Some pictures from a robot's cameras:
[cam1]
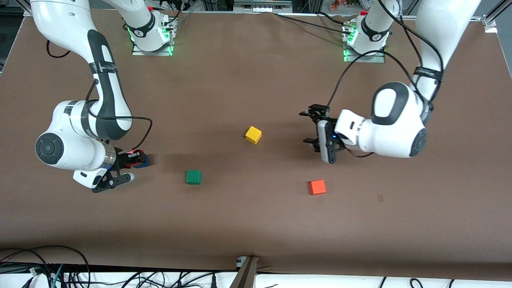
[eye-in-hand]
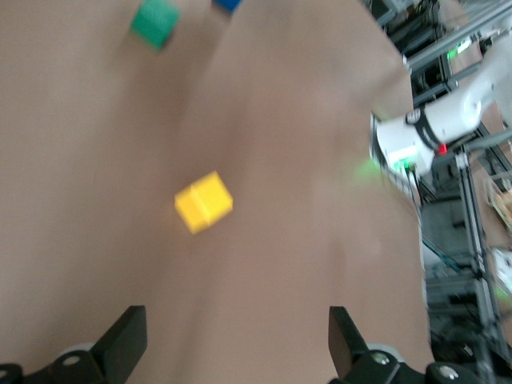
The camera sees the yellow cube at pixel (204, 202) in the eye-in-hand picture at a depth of forty centimetres.
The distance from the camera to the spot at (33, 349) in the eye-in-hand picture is twenty-nine centimetres.
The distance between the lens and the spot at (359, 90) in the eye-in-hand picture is ninety-four centimetres.
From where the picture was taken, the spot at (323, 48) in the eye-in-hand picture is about eighty-eight centimetres away.
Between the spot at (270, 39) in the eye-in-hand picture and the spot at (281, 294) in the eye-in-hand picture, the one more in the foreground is the spot at (281, 294) in the eye-in-hand picture.
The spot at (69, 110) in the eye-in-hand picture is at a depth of thirty-eight centimetres.
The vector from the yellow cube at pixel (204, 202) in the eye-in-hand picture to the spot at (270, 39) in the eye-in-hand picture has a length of fifty centimetres.
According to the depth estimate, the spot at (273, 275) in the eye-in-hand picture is fifty centimetres from the camera.
